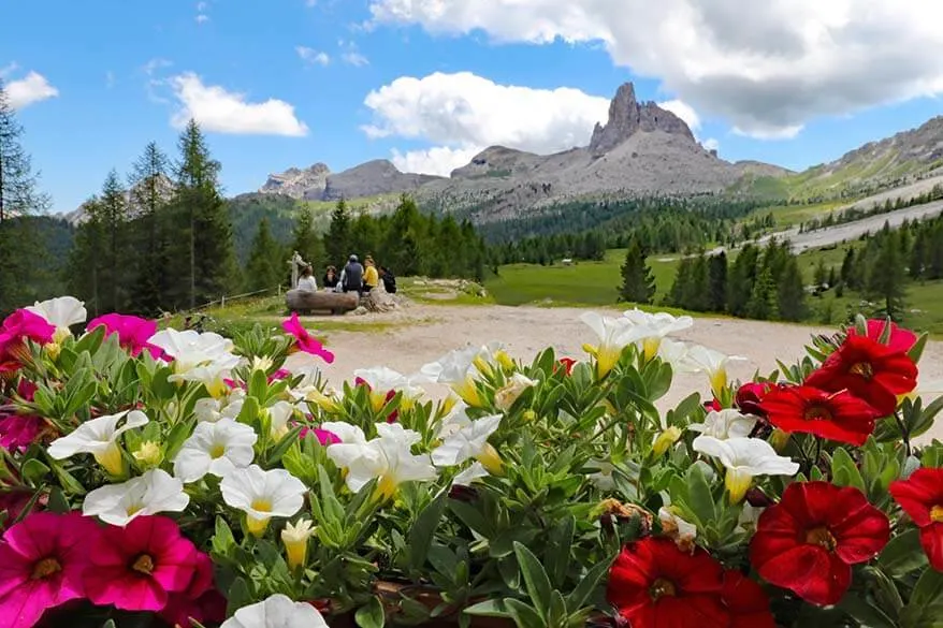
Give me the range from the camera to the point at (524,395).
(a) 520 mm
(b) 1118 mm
(a)
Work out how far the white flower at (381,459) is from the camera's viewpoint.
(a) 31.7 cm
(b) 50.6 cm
(b)
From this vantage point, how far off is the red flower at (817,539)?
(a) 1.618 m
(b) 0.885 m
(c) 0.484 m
(c)
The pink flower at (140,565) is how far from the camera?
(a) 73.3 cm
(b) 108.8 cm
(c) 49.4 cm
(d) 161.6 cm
(c)
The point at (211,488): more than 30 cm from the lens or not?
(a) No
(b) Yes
(b)
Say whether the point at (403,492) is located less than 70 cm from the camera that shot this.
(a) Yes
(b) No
(a)
